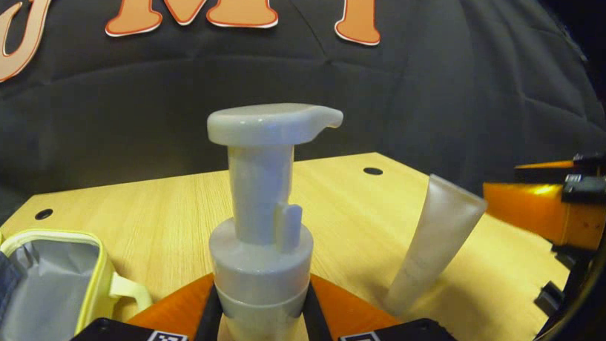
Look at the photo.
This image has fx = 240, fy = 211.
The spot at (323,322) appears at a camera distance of 7.8 cm.
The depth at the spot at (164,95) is 21.5 cm.
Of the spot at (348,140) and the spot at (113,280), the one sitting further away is the spot at (348,140).
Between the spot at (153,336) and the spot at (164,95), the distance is 25.2 cm.
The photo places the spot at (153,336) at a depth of 4.8 cm.
